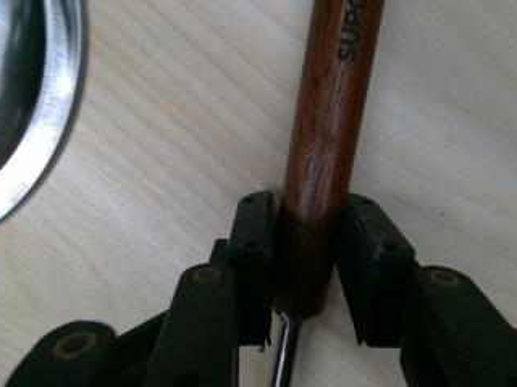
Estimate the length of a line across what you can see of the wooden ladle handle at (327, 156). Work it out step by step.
Physical span ≈ 1.5 cm
Endpoints: (290, 149), (353, 161)
Span in pixels = √((353 − 290)² + (161 − 149)²) = 64 px
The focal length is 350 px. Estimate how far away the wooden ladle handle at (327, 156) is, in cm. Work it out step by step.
Distance = focal length × physical span ÷ span in pixels = 350 × 1.5 ÷ 64 = 8.2 cm
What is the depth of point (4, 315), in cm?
11.8
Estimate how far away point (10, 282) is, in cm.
11.6
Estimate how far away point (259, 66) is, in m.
0.10
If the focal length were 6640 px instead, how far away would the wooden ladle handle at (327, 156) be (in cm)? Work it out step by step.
Distance = focal length × physical span ÷ span in pixels = 6640 × 1.5 ÷ 64 = 155.6 cm
